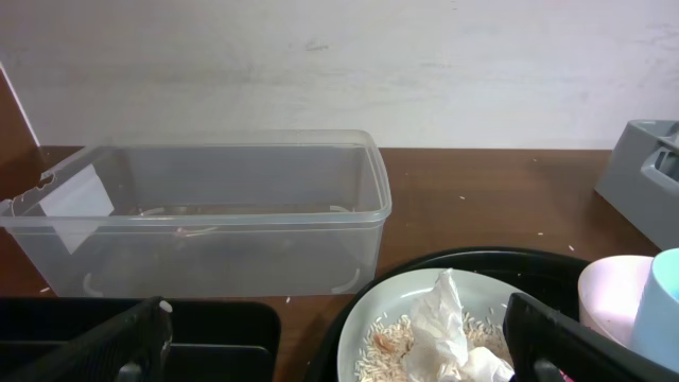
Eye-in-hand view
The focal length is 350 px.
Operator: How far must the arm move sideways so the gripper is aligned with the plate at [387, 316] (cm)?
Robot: My estimate is 4.1 cm to the right.
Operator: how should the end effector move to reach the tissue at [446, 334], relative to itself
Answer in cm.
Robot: Go 6.8 cm to the right, 10.7 cm down and 8.6 cm forward.
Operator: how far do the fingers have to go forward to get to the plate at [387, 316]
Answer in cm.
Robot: The plate at [387, 316] is 14.5 cm ahead.
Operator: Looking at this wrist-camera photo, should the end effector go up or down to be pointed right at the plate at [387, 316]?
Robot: Head down to aim at the plate at [387, 316].
